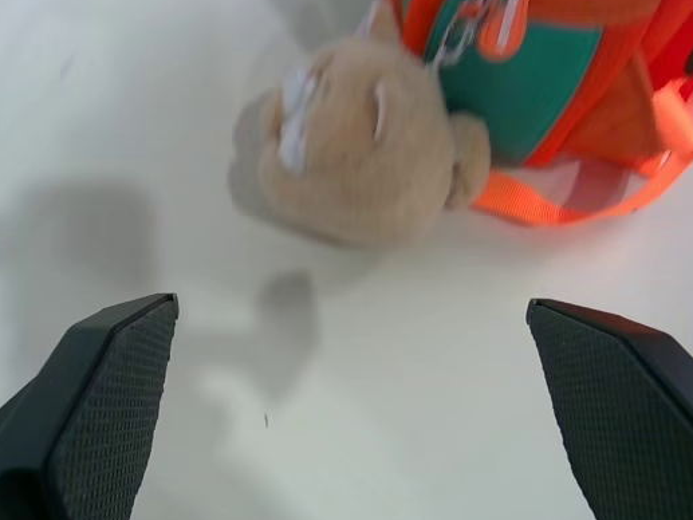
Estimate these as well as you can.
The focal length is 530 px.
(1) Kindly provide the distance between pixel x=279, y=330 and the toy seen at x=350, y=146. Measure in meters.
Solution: About 0.065 m
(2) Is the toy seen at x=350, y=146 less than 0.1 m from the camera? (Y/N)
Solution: N
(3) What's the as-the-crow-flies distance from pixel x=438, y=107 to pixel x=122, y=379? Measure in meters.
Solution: About 0.135 m
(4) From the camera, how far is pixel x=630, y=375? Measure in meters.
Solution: About 0.075 m
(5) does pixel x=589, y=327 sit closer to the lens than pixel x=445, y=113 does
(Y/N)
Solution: Y
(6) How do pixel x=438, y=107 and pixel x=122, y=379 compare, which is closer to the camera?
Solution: Pixel x=122, y=379
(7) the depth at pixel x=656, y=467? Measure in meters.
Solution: About 0.069 m
